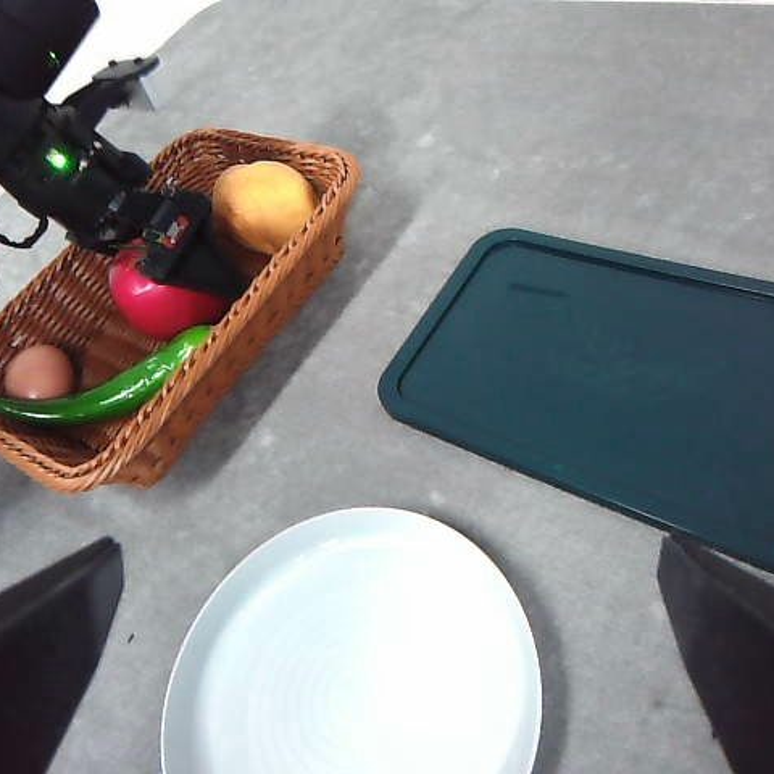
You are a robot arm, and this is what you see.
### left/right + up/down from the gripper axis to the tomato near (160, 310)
It's 14.9 centimetres to the left and 5.3 centimetres down in the gripper's frame.

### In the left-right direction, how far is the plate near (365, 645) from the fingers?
1.3 centimetres to the left, more or less.

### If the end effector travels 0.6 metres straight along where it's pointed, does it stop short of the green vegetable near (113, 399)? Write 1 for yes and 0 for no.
0

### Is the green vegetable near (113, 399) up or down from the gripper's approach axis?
You'd move down.

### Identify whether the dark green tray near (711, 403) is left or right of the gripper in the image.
Going by the photo, right.

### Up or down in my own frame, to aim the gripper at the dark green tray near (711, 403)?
Move down.

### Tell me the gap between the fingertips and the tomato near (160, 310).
Around 38.7 centimetres to the tomato near (160, 310).

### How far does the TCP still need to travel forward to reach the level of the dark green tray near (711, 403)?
The dark green tray near (711, 403): 24.6 centimetres.

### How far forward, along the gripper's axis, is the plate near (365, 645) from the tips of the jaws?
Roughly 18.5 centimetres ahead of the tips.

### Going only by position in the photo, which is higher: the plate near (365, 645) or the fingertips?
In the photo, the fingertips appear higher than the plate near (365, 645).

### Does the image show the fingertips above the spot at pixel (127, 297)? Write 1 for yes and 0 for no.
0.

